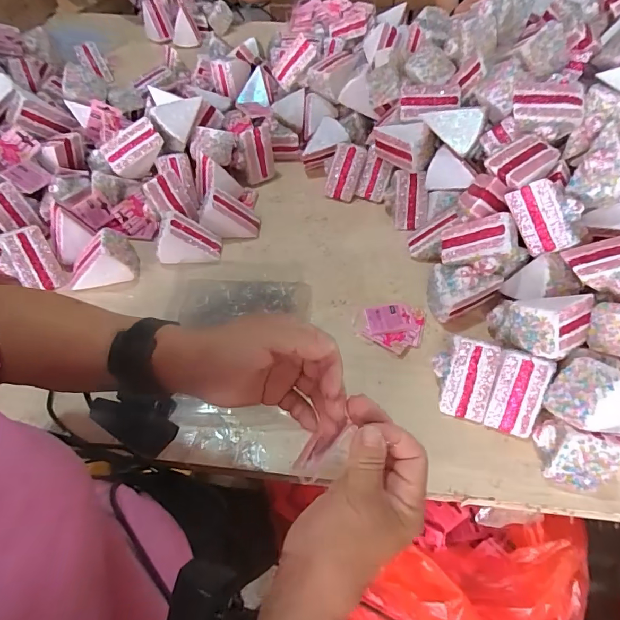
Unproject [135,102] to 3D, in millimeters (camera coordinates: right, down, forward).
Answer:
(-336, -400, 815)

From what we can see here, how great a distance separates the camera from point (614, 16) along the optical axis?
68.7 cm

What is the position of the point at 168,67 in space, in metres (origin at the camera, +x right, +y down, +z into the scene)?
(-0.313, -0.536, 0.938)

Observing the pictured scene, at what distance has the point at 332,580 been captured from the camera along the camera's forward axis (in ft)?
0.816

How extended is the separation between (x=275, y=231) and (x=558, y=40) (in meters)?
0.498

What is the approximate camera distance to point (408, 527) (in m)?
0.265

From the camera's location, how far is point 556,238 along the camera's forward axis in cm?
52.2

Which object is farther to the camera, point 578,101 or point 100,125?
point 100,125

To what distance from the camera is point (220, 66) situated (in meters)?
0.826

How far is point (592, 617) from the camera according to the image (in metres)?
1.052

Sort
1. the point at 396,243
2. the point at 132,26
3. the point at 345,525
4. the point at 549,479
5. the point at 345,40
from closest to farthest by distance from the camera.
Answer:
the point at 345,525, the point at 549,479, the point at 396,243, the point at 345,40, the point at 132,26

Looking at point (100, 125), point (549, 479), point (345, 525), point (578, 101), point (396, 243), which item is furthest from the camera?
point (100, 125)

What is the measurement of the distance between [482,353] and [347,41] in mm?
900

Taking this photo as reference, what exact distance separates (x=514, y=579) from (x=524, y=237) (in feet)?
1.364

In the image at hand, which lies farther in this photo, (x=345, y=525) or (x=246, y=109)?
(x=246, y=109)

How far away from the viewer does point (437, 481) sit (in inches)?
17.88

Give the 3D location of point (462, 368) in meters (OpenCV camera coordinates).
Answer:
(0.176, 0.068, 0.489)

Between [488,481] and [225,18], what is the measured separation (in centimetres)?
135.2

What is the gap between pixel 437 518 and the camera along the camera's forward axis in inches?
22.20

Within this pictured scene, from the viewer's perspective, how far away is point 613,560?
1079mm

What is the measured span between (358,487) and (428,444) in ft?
0.792

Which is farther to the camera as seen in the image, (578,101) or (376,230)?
(376,230)

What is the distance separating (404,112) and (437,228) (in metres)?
0.196
